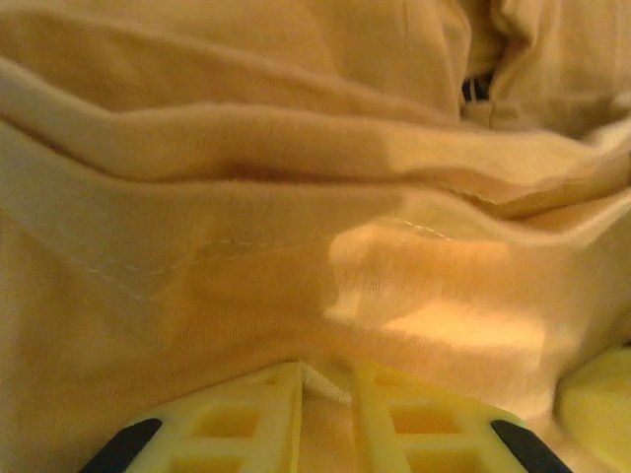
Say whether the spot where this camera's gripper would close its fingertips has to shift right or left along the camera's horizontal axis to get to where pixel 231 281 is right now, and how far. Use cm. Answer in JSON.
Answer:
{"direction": "left", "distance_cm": 2.0}

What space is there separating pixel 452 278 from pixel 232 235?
5.9cm

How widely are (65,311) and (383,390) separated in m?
0.062

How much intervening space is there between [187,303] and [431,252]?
0.059 meters

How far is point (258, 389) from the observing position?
0.075 metres

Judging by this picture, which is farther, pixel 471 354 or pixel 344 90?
pixel 471 354

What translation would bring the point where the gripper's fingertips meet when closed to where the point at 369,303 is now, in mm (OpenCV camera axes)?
(10, -19, 0)

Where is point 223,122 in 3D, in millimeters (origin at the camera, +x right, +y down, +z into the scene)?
(-17, -20, 69)

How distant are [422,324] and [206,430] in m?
0.058

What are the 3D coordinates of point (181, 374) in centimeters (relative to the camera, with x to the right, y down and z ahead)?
(-2.9, 2.9, 8.0)

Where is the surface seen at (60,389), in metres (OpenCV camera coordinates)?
(-0.049, 0.029, 0.073)

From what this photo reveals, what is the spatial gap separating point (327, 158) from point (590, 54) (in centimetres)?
8.8

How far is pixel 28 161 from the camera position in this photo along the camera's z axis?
0.064m

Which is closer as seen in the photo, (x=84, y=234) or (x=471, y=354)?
(x=84, y=234)

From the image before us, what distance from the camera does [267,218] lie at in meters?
0.077

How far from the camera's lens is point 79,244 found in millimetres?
70

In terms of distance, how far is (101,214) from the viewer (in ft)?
0.221

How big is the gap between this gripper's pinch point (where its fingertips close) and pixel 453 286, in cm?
4.1

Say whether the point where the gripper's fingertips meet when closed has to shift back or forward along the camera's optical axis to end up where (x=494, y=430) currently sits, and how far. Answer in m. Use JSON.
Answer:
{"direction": "back", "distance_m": 0.033}

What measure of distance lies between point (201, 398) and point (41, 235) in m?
0.041

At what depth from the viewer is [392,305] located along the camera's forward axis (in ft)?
0.314

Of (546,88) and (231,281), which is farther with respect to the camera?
(546,88)

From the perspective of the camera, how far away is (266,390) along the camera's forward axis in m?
0.074

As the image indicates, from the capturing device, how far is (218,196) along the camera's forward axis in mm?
71

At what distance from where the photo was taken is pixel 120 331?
76 mm
